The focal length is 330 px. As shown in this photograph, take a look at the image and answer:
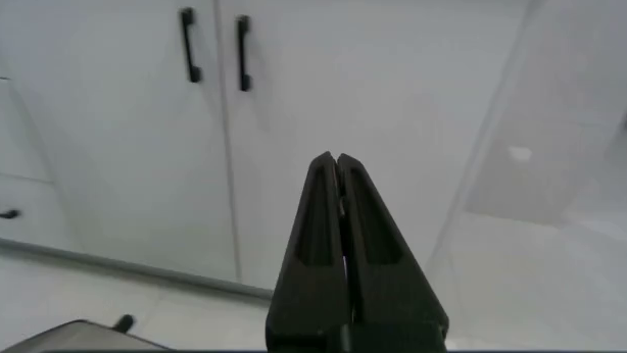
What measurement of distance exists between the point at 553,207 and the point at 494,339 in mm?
585

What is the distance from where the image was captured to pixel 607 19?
0.834 metres

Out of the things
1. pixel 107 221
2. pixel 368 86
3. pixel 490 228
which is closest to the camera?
pixel 368 86

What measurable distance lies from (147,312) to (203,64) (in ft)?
1.959

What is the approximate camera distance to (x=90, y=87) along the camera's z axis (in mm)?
546

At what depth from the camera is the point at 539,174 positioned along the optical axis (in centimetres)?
104.5

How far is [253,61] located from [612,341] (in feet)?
3.259

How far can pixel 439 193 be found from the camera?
51.8cm

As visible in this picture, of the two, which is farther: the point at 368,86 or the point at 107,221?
the point at 107,221

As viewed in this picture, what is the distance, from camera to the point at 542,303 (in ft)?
2.738

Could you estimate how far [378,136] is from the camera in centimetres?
48.5

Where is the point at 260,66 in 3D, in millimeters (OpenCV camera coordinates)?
(-75, -154, 464)

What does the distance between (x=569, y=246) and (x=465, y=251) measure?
331mm

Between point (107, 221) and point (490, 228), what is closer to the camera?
point (107, 221)

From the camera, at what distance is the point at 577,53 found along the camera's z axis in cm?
88.4

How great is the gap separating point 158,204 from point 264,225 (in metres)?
0.227

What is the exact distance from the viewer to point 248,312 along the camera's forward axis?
30.39 inches

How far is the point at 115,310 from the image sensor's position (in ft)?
2.505

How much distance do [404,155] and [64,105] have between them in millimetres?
590

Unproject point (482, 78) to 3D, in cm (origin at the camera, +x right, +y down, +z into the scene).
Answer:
(20.9, -12.3, 41.0)

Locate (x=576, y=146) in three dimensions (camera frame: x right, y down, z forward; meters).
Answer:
(0.793, -0.091, 0.994)

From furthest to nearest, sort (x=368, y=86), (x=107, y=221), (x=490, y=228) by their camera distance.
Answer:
(x=490, y=228), (x=107, y=221), (x=368, y=86)

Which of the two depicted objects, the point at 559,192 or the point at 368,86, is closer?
the point at 368,86
